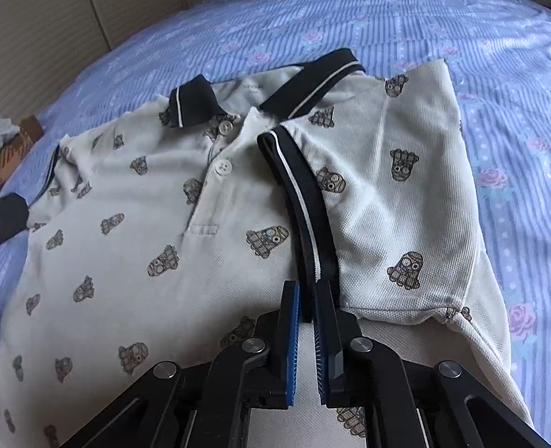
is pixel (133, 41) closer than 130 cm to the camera yes
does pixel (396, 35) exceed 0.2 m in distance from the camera yes
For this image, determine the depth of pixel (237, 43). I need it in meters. Looking through the camera, pixel (237, 43) is about 0.308 m away.
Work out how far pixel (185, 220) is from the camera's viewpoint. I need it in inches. Pixel (185, 220) sits 6.8 in from the camera.
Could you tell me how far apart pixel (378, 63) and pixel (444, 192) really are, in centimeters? distance from pixel (378, 63) to pixel (444, 192) is roughly 15.4 cm
